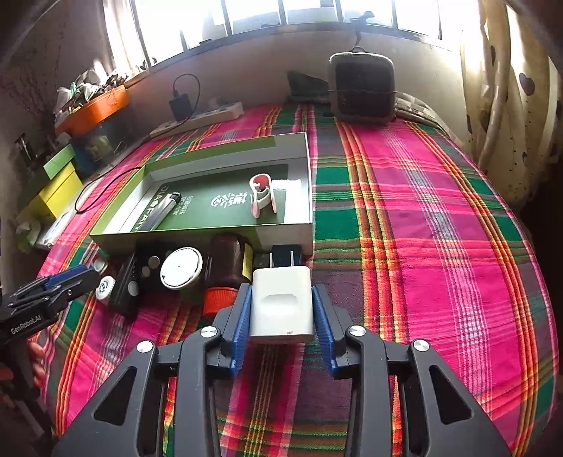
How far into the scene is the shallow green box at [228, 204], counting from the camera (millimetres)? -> About 218 millimetres.
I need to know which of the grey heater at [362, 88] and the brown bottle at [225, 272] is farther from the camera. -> The grey heater is the farther one.
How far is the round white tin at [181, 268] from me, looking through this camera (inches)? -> The camera is 5.4 inches from the round white tin at [181, 268].
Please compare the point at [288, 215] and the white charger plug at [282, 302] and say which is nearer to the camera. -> The white charger plug at [282, 302] sits closer.
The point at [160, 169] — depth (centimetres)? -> Close to 27.8 centimetres.
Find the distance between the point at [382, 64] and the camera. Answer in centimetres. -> About 23.8 centimetres from the camera.
